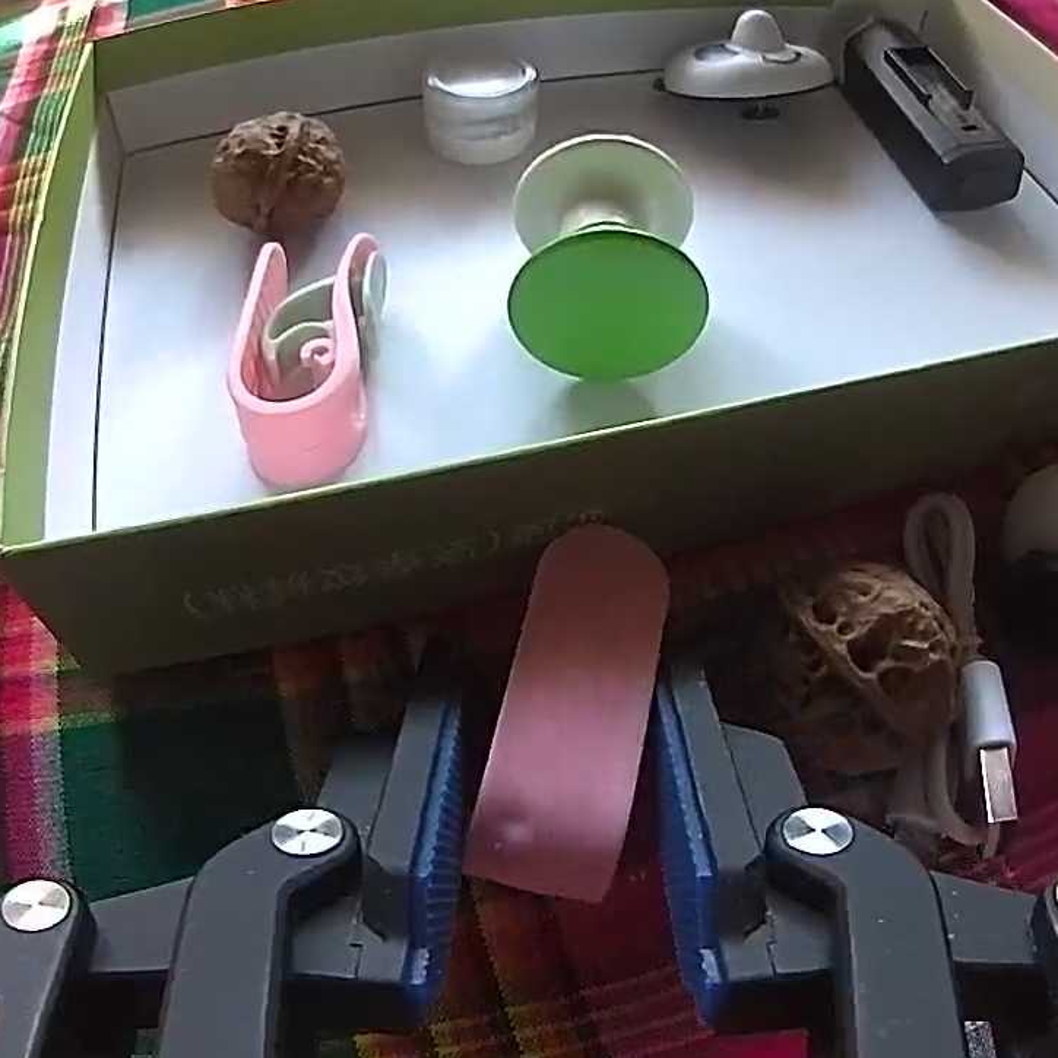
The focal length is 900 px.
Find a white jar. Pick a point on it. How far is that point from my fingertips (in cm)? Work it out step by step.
Where the fingertips would meet: at (554, 665), depth ≈ 13.1 cm
White jar: at (481, 103), depth ≈ 19.0 cm
Ahead = object depth − fingertip depth = 19.0 − 13.1 = 5.9 cm
Right of the fingertips ≈ -1.6 cm
Down from the fingertips ≈ -10.8 cm
Total distance = √(ahead² + right² + down²) = √(5.9² + (-1.6)² + (-10.8)²) = 12.4 cm
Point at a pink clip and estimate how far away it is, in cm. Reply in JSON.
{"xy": [306, 373], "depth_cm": 14.2}
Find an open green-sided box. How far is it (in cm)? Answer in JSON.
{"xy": [409, 526], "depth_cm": 11.1}
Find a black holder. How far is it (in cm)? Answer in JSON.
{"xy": [935, 117], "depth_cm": 19.9}
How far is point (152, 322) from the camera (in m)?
0.166
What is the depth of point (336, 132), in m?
0.207
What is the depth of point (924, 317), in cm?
17.9
